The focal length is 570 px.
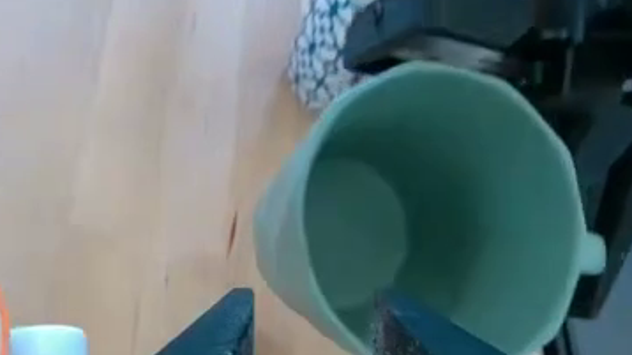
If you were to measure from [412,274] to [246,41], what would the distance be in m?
0.27

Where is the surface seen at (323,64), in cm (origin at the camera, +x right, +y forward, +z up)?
(0.4, 38.3, 7.4)

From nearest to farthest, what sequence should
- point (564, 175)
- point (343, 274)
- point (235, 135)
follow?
point (564, 175) < point (343, 274) < point (235, 135)

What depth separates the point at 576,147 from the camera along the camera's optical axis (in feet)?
0.64

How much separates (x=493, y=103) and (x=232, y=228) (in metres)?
0.21

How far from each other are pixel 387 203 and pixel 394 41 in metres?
0.07

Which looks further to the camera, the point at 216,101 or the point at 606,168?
the point at 216,101

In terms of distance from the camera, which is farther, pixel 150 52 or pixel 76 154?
pixel 150 52

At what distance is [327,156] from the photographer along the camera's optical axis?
0.21m

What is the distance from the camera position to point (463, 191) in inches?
8.06

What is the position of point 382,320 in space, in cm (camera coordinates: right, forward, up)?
(1.1, 9.8, -2.5)

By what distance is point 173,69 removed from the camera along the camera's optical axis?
392mm

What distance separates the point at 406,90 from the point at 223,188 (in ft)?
0.69

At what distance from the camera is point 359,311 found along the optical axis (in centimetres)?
21.6

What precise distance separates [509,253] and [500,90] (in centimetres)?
5.3

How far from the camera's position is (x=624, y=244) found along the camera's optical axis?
8.25 inches

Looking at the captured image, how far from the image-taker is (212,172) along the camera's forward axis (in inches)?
14.46

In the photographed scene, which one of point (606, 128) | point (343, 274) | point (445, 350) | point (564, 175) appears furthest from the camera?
point (343, 274)

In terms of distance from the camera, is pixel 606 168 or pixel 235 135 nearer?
pixel 606 168

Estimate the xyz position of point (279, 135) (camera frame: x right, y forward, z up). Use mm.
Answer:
(-27, 404, 29)

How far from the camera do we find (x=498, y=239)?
7.62 inches

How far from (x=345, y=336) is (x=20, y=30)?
0.32 metres

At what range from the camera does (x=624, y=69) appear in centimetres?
19.9
